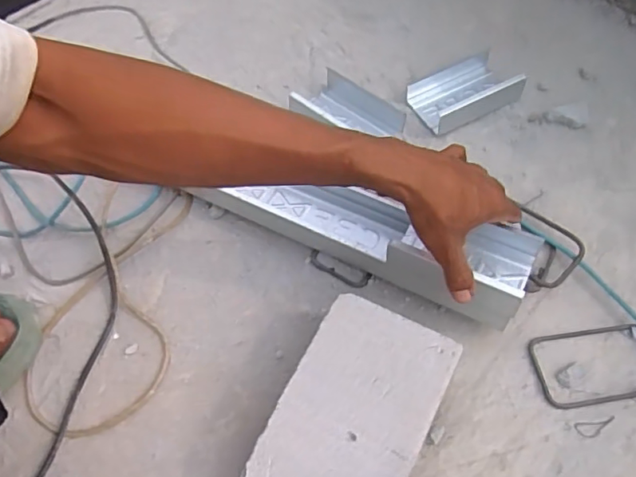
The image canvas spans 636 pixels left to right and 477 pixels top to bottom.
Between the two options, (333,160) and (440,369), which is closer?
(333,160)

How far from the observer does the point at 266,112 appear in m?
0.355

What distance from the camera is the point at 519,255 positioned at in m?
0.505

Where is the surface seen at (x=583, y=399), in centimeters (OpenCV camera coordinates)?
(24.9, 15.0, 48.2)

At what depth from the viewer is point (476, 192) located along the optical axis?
409mm

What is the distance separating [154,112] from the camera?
12.79 inches

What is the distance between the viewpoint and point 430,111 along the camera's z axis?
696mm

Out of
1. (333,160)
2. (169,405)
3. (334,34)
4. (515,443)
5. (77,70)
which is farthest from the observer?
(334,34)

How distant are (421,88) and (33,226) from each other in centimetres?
51.7

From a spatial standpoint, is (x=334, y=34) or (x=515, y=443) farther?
(x=334, y=34)

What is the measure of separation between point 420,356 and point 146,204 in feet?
1.263

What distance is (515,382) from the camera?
0.497 m

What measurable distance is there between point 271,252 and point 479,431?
11.21 inches

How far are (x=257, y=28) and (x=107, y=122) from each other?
1.913 feet

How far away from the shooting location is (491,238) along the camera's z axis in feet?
1.691

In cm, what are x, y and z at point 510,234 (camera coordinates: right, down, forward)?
(19.0, -0.4, 51.2)

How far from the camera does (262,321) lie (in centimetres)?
55.4

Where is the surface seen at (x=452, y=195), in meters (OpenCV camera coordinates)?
(0.101, -0.032, 0.393)

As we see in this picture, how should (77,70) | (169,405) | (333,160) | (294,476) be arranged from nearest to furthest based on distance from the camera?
(77,70) → (333,160) → (294,476) → (169,405)

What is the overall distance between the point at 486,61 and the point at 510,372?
42.4cm

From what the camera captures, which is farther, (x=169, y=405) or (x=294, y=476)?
(x=169, y=405)

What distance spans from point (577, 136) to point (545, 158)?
5.0cm

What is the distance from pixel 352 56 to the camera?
77.3cm
